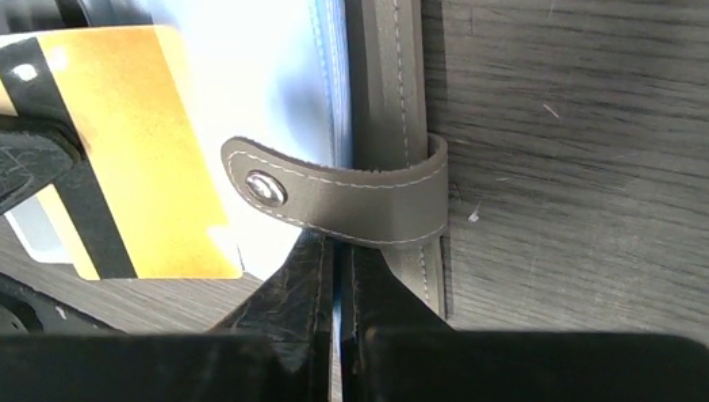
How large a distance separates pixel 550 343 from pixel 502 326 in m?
0.12

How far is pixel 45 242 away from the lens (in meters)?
0.19

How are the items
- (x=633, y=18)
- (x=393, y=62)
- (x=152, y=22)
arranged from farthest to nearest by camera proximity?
1. (x=152, y=22)
2. (x=393, y=62)
3. (x=633, y=18)

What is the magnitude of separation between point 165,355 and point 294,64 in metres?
0.10

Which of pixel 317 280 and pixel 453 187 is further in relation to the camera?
pixel 453 187

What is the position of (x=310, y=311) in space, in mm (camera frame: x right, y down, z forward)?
(-7, 17, 91)

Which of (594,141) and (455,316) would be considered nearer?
(594,141)

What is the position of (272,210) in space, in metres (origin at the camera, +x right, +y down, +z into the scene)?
(-0.018, 0.002, 0.129)

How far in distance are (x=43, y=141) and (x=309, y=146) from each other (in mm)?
72

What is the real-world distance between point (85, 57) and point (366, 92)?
0.07 metres

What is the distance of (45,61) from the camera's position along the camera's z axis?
0.465 feet

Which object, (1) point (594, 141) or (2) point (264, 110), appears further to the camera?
(2) point (264, 110)

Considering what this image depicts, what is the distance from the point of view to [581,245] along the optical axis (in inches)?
4.88

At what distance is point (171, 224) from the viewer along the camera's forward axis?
0.17 meters

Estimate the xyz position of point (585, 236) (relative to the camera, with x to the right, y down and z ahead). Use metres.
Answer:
(0.048, 0.007, 0.122)

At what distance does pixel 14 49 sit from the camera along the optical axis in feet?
0.46

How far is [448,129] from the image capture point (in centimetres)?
12.3

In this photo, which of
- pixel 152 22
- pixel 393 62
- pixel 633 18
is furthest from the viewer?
pixel 152 22

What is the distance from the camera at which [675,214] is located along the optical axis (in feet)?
0.36

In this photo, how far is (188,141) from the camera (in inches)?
5.98

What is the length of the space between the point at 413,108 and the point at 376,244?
29 mm

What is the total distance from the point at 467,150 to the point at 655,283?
4.7 centimetres

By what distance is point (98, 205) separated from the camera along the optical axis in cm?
17.1
